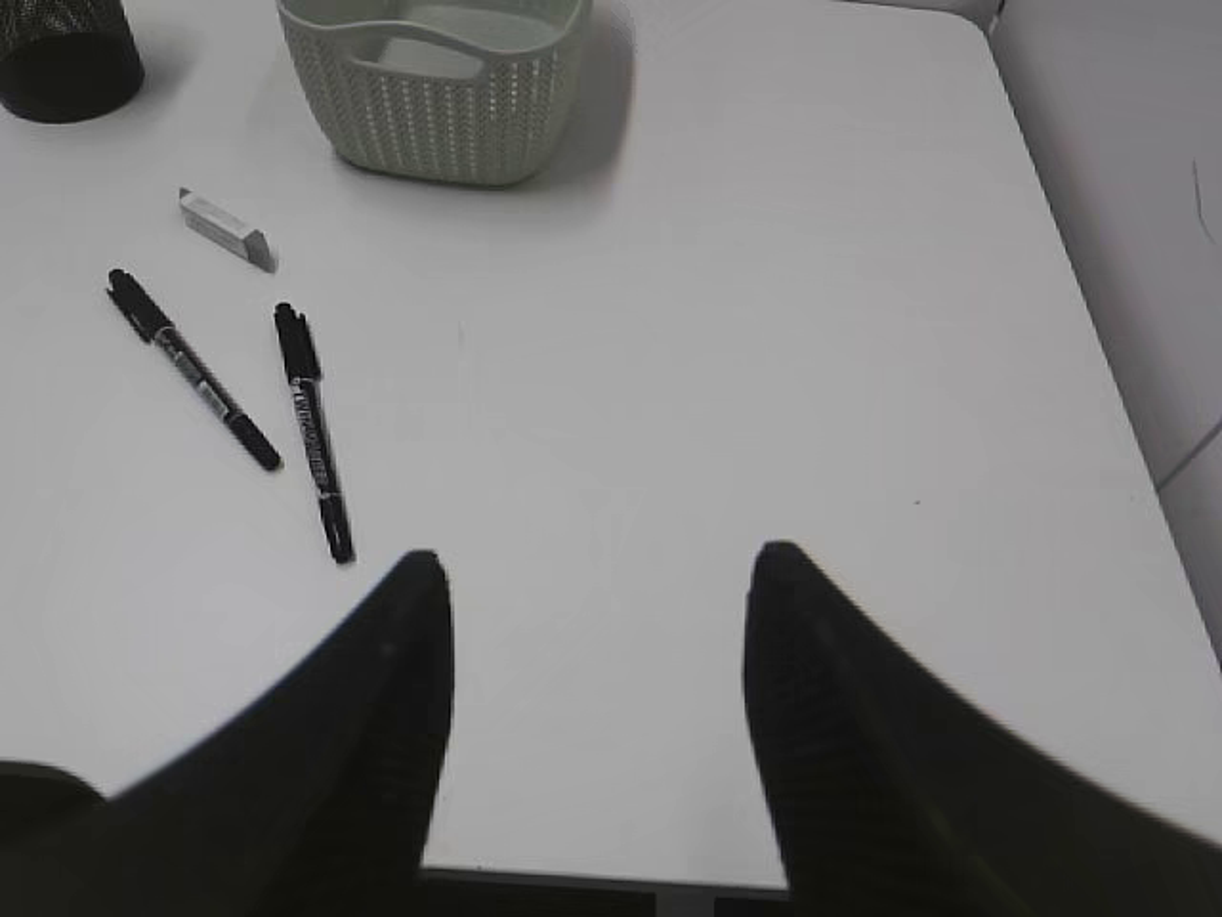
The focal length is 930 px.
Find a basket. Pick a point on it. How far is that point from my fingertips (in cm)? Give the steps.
Where the fingertips would meet: pixel (606, 620), depth ≈ 12.1 cm
Basket: pixel (436, 79), depth ≈ 44.3 cm
Ahead = object depth − fingertip depth = 44.3 − 12.1 = 32.2 cm
Right of the fingertips ≈ -8.3 cm
Down from the fingertips ≈ -18.8 cm
Distance = √(ahead² + right² + down²) = √(32.2² + (-8.3)² + (-18.8)²) = 38.2 cm
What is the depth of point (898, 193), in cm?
53.2
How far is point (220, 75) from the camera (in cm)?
54.5
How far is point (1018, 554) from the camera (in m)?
0.396
